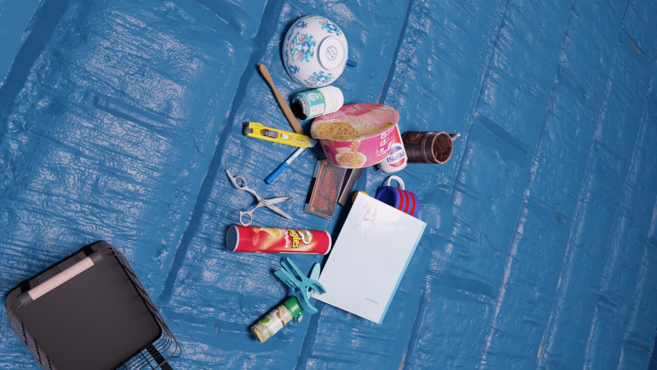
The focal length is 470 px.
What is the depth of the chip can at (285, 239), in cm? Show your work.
Opposite edges: (225, 238), (331, 241)
True size parallel to the image plane ~ 21.2 cm
Apparent size = sqrt((331 - 225)**2 + (241 - 238)**2) = 106 px
Depth = focal length * true size / apparent size = 470 * 21.2 / 106 = 94.0 cm
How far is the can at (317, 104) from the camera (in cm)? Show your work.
Opposite edges: (292, 108), (343, 95)
True size parallel to the image plane ~ 10.9 cm
Apparent size = sqrt((343 - 292)**2 + (108 - 95)**2) = 53 px
Depth = focal length * true size / apparent size = 470 * 10.9 / 53 = 96.7 cm
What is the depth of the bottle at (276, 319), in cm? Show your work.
Opposite edges: (255, 337), (298, 303)
True size parallel to the image plane ~ 11.3 cm
Apparent size = sqrt((298 - 255)**2 + (337 - 303)**2) = 55 px
Depth = focal length * true size / apparent size = 470 * 11.3 / 55 = 96.6 cm
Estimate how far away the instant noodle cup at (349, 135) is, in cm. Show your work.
Opposite edges: (310, 135), (393, 135)
True size parallel to the image plane ~ 17.0 cm
Apparent size = 393 - 310 = 83 px
Depth = focal length * true size / apparent size = 470 * 17.0 / 83 = 96.3 cm
